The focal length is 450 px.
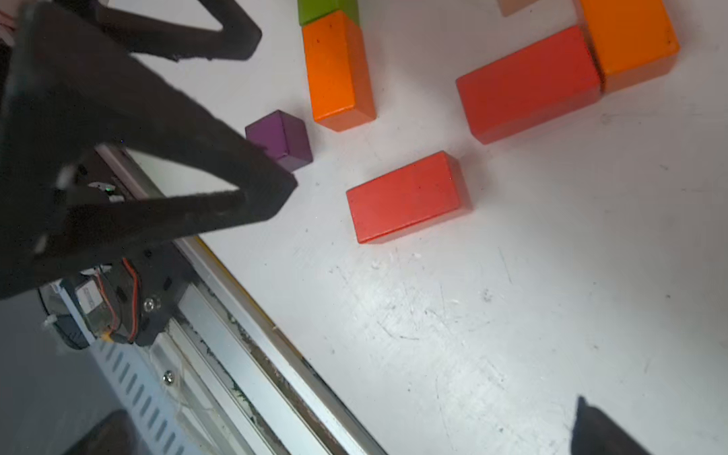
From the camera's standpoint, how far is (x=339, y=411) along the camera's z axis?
29.1 centimetres

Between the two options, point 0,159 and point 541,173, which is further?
point 541,173

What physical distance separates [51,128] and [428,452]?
24.2cm

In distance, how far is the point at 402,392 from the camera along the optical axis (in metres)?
0.271

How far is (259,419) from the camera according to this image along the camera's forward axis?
321 millimetres

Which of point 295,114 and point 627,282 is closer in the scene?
point 627,282

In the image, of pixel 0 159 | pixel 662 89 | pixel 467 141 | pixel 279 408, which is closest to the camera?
pixel 0 159

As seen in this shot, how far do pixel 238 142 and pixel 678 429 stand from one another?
222 mm

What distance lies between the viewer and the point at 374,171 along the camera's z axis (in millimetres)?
283

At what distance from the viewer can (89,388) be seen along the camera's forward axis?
1.264 feet

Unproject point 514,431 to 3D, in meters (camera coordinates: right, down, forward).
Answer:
(0.076, 0.095, 0.244)

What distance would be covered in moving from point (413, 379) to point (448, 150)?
4.87 inches

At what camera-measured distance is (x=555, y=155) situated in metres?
0.237

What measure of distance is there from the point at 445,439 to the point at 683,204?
163 millimetres

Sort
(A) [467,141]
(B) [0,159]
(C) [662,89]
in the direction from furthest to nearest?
(A) [467,141]
(C) [662,89]
(B) [0,159]

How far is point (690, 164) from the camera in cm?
21.1

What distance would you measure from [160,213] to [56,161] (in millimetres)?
40

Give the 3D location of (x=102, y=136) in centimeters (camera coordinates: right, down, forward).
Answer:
(-5.3, -1.7, 9.0)

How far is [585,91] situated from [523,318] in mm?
111

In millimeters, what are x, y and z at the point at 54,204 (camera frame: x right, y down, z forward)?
(-67, -5, 97)

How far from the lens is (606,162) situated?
0.227 meters

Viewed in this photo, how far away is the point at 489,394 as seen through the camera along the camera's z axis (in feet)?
0.818
